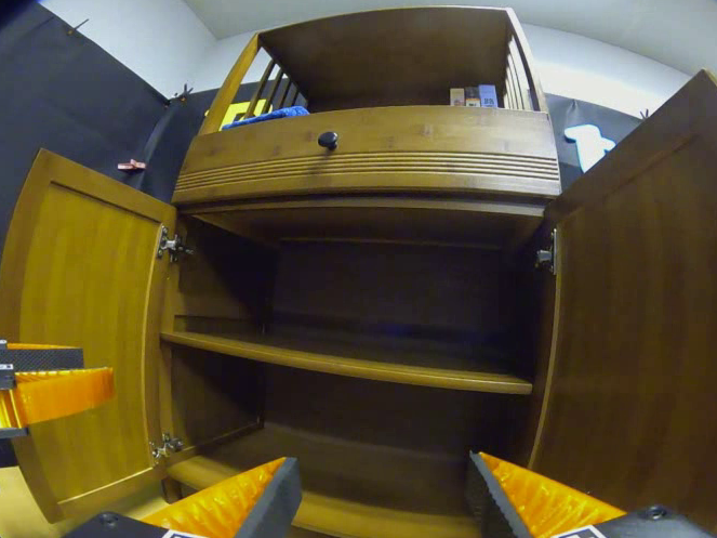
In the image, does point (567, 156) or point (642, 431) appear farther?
point (567, 156)

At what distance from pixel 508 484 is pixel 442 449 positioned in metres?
0.696

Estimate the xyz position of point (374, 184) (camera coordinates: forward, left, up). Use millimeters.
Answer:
(415, -19, 118)

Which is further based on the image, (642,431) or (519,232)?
(519,232)

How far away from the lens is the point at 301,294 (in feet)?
2.694

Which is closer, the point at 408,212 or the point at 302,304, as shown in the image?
the point at 408,212

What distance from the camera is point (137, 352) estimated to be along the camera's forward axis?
429 millimetres

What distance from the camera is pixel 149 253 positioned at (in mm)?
458

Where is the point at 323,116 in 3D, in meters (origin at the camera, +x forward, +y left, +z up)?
(0.467, 0.053, 0.257)

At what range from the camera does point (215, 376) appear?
62.3 cm

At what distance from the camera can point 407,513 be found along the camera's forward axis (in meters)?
0.410

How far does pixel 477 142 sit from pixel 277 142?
0.922 ft

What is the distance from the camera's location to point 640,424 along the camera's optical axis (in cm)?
13.1

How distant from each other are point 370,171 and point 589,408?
37.6cm

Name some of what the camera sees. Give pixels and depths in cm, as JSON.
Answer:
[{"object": "dark round knob", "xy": [329, 140], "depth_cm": 42.7}]

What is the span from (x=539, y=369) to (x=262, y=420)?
720 mm

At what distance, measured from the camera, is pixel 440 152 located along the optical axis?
400 millimetres

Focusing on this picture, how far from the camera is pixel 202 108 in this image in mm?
1060
